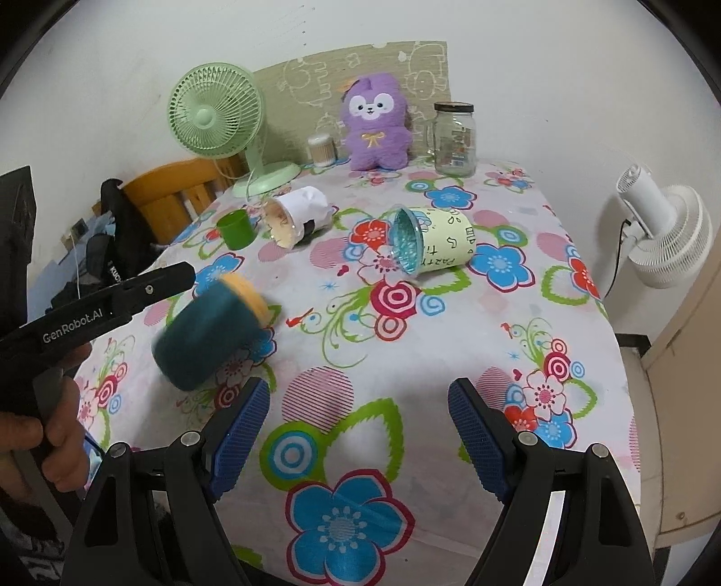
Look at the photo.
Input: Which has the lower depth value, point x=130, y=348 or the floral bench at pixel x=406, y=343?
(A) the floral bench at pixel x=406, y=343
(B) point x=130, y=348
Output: (A) the floral bench at pixel x=406, y=343
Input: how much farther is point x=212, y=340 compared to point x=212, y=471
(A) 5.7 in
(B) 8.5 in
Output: (A) 5.7 in
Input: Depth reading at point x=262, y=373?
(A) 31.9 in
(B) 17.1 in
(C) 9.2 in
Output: (C) 9.2 in
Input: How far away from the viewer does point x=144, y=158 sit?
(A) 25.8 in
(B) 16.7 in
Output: (A) 25.8 in
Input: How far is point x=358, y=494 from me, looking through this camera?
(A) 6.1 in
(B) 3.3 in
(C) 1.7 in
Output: (A) 6.1 in
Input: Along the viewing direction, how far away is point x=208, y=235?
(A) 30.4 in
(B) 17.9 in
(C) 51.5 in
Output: (B) 17.9 in
